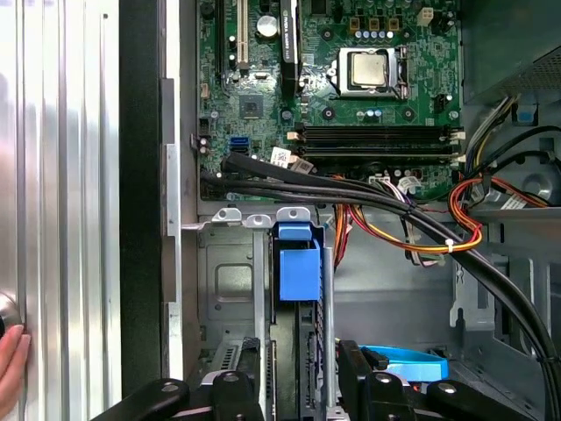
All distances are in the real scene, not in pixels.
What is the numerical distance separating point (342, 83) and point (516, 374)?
0.899ft

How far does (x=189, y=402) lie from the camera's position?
0.335 feet

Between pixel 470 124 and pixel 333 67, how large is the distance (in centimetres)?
14.4

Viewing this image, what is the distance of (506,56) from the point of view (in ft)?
0.897

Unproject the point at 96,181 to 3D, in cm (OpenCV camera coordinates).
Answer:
(-17.7, -3.2, 33.2)

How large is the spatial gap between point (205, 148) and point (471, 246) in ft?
0.733

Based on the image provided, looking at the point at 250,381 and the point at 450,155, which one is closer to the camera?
the point at 250,381

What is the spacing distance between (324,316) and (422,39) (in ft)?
0.918

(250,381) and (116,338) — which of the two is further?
(116,338)

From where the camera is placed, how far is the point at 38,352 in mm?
327

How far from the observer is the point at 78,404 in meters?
0.329

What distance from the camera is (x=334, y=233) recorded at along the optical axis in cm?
27.3

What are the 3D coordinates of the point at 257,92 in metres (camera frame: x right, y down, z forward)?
(-0.022, -0.112, 0.318)

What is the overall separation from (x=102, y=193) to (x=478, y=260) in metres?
0.325

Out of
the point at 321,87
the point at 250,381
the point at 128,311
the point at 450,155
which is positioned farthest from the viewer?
the point at 321,87

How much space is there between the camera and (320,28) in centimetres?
32.1

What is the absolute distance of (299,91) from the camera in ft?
1.047

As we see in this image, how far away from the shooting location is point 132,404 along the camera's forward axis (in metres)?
0.092

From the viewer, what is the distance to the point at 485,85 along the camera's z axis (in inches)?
11.87

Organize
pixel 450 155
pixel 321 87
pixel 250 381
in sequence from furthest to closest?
pixel 321 87 → pixel 450 155 → pixel 250 381

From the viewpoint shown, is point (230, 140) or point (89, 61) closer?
point (230, 140)

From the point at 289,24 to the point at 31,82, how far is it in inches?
10.19

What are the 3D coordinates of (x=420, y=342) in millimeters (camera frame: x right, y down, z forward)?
(135, 124, 334)
